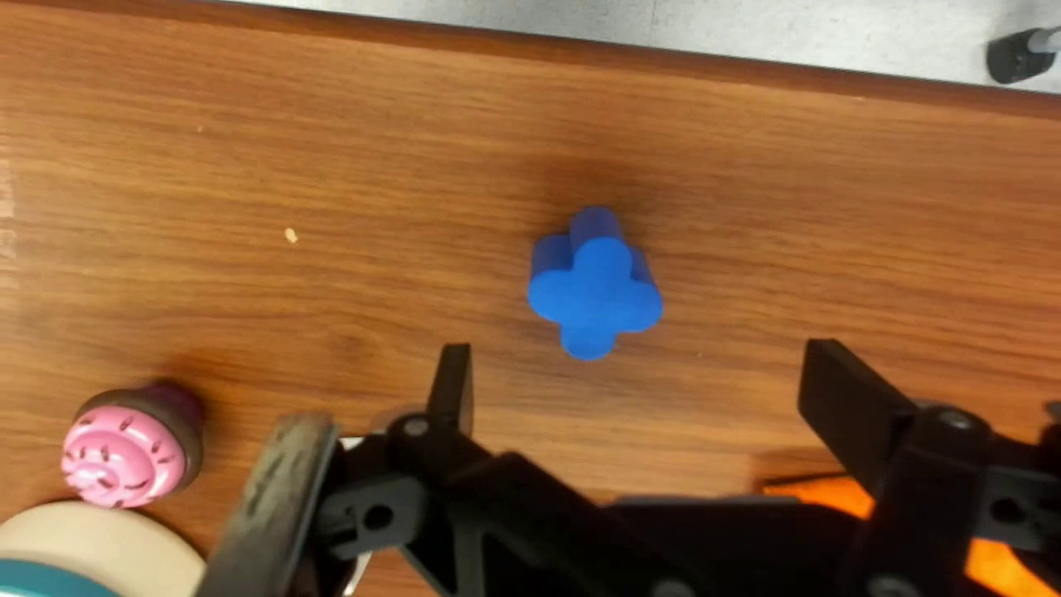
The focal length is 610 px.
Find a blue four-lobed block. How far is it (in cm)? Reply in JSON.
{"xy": [595, 294], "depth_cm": 19.9}
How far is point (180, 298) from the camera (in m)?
0.25
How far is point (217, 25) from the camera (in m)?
0.20
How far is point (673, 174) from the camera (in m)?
0.22
